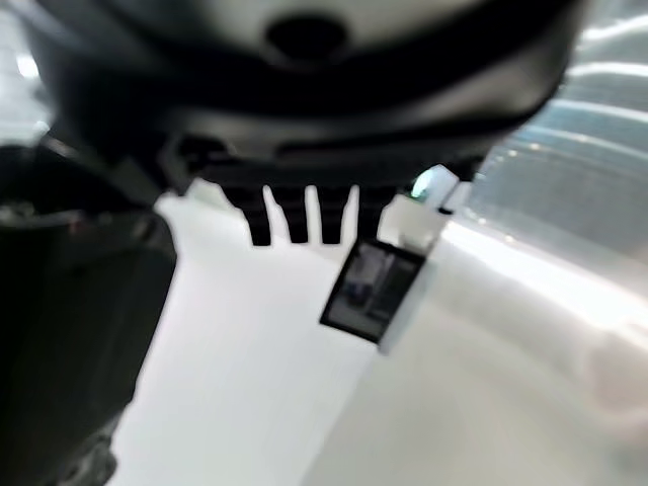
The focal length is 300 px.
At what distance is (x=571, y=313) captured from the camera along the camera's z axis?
0.580ft

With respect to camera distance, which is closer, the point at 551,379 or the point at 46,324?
the point at 46,324

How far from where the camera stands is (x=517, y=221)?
0.238 meters

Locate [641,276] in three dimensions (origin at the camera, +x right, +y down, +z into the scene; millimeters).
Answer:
(162, 12, 153)

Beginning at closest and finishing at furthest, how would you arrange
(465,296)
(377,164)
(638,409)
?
(377,164) → (638,409) → (465,296)

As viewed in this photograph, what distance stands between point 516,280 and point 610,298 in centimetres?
5.6

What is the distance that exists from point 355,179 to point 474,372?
8.10 inches

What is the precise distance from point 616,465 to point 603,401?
0.028m

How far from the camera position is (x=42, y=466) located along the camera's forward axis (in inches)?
2.52

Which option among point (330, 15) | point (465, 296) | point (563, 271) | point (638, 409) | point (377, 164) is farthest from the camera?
point (465, 296)

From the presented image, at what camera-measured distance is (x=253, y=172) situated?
0.070 meters

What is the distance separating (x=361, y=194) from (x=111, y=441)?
0.332 feet

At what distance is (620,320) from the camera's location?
0.156 m

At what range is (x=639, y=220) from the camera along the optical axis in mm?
161

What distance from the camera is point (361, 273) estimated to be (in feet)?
0.407

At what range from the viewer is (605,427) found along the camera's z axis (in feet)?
0.477

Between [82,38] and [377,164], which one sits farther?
[377,164]

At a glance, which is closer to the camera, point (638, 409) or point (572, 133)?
point (638, 409)

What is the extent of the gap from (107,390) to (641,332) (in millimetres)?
219

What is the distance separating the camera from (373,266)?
0.123 m

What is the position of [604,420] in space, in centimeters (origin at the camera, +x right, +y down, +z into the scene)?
(13.7, 8.1, 14.6)

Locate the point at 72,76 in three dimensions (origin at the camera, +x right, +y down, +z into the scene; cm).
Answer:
(-4.1, -2.9, 4.9)
